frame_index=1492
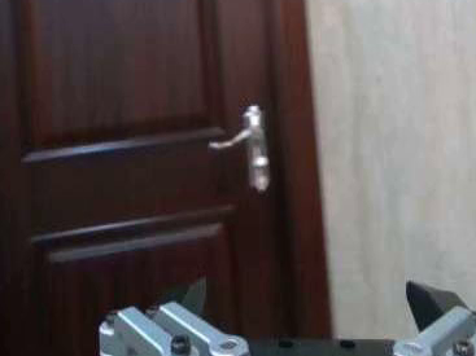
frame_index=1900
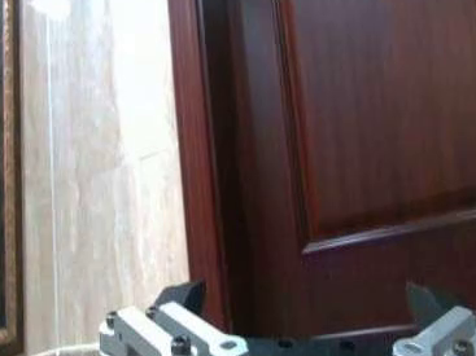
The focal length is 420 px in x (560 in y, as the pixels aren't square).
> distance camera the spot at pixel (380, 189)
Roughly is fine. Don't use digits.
Seventy-nine centimetres
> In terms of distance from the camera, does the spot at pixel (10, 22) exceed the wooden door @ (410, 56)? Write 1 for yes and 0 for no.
1
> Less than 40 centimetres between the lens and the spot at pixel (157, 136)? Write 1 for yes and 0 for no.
0
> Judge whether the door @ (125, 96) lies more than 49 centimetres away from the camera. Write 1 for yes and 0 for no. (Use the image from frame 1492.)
1
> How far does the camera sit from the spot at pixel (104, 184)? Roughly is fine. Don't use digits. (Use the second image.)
Ninety-nine centimetres
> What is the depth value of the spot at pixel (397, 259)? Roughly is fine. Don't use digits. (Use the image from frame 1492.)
Eighty-eight centimetres
